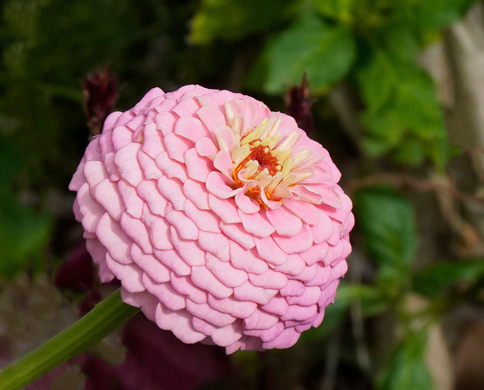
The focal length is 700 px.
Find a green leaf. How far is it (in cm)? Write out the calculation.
Location: (401, 110)
Edge pixels: (374, 51), (438, 166)
Size in the image = sqrt((438 - 374)**2 + (166 - 51)**2) = 132 px
True size ~ 6.3 cm
Depth = focal length * true size / size in the image = 700 * 6.3 / 132 = 33.4 cm
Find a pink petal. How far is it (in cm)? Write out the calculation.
Location: (114, 239)
Edge pixels: (100, 217), (129, 263)
Size in the image = sqrt((129 - 100)**2 + (263 - 217)**2) = 54 px
True size ~ 1.3 cm
Depth = focal length * true size / size in the image = 700 * 1.3 / 54 = 16.9 cm
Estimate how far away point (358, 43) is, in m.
0.361
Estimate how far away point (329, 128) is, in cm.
45.1
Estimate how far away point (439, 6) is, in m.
0.330
